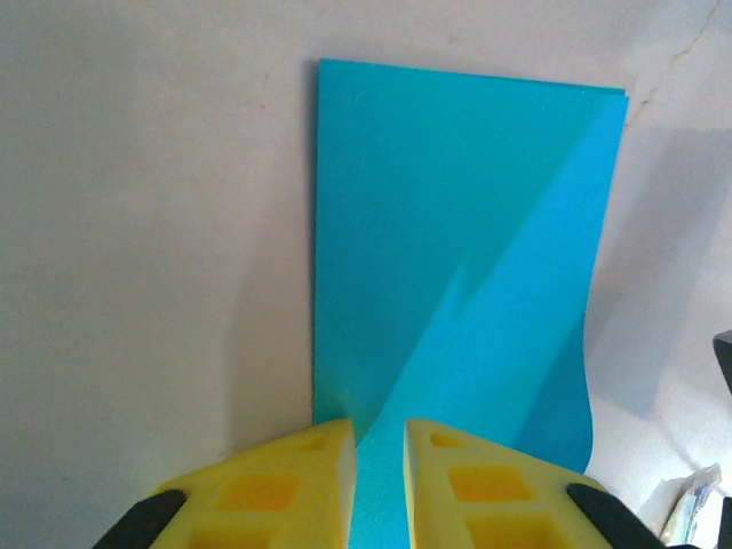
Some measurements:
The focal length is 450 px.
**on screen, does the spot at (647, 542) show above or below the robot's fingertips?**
In the camera image, the spot at (647, 542) is below the robot's fingertips.

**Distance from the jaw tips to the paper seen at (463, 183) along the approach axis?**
2.1 centimeters.

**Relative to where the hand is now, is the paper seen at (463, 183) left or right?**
I'd say right.

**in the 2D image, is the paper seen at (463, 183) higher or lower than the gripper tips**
In the 2D image, the paper seen at (463, 183) appears higher than the gripper tips.

